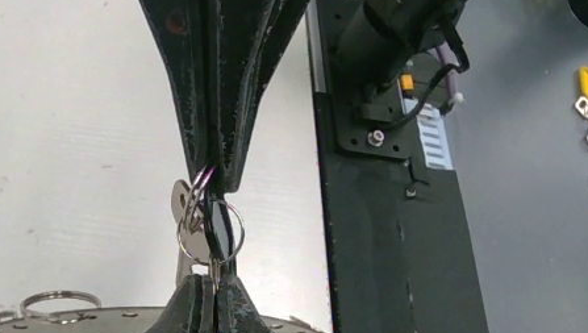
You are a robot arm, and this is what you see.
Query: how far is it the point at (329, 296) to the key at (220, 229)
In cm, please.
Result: 28.1 cm
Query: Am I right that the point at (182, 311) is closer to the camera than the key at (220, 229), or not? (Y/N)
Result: Y
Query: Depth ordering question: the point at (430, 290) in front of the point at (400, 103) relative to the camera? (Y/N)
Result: Y
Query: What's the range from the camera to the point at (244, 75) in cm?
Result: 14.2 cm
